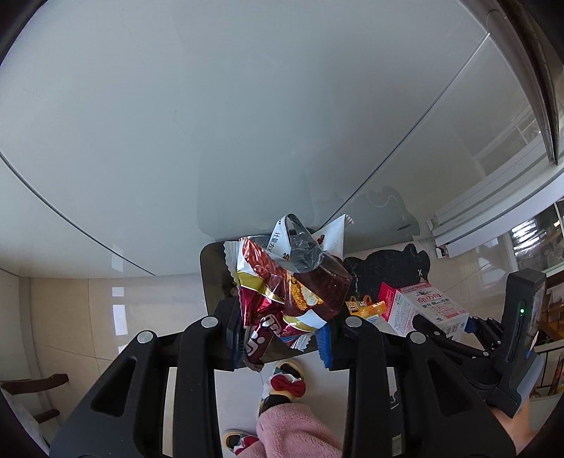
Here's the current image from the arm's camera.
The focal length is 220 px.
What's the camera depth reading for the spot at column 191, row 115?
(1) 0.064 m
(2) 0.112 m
2
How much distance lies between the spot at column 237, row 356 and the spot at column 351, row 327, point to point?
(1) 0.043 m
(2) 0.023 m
1
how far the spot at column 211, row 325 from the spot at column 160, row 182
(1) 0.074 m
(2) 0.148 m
2
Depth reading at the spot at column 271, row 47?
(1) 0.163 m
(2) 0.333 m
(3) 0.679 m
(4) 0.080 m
4
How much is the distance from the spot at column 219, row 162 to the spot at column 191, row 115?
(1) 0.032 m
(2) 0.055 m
2
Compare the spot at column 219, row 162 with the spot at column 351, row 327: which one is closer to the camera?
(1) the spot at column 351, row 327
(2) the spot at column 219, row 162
1
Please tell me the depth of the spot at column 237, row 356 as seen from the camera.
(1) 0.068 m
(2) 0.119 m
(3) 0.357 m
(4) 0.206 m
1
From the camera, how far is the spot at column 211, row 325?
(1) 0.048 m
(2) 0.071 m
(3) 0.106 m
2
